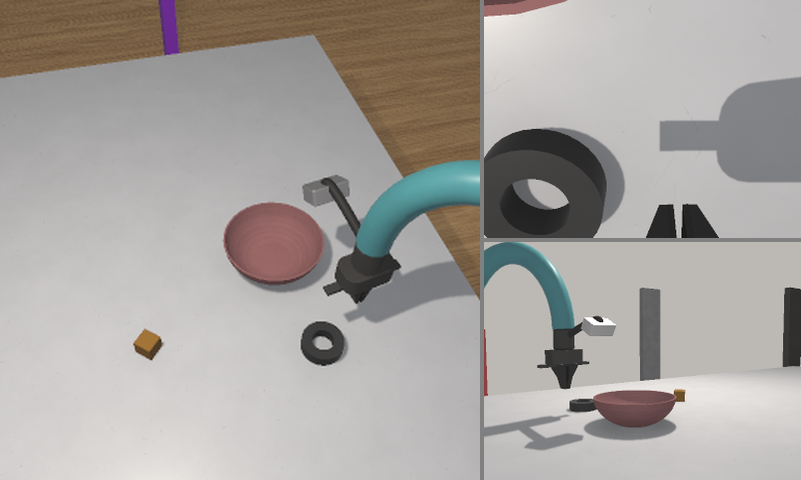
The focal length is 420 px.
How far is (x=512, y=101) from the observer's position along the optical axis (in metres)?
0.187

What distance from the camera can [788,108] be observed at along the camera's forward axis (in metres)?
0.187

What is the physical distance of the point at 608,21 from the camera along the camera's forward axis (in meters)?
0.171

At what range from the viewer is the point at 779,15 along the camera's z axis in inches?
6.62

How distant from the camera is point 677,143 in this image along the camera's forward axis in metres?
0.196

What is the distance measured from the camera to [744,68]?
17.8 centimetres

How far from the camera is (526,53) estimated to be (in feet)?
0.581

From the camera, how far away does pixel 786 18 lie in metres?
0.169
